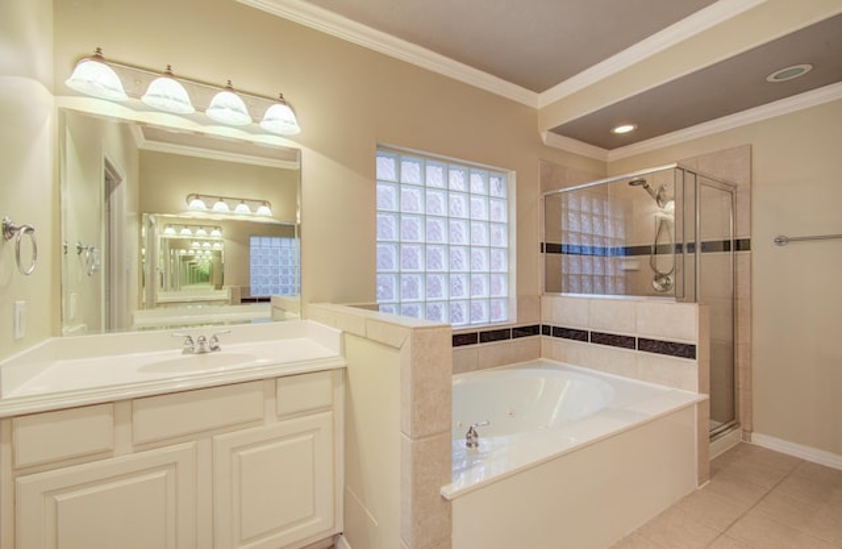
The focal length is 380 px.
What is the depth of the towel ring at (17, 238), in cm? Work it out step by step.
Edges: (14, 221), (24, 275)
True size ≈ 17.0 cm
Size in pixels = √((24 − 14)² + (275 − 221)²) = 55 px
Depth = focal length × true size ÷ size in pixels = 380 × 17.0 ÷ 55 = 117.5 cm
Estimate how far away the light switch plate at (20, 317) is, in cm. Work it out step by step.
Edges: (20, 300), (19, 339)
True size ≈ 12.8 cm
Size in pixels = √((20 − 19)² + (339 − 300)²) = 39 px
Depth = focal length × true size ÷ size in pixels = 380 × 12.8 ÷ 39 = 124.7 cm
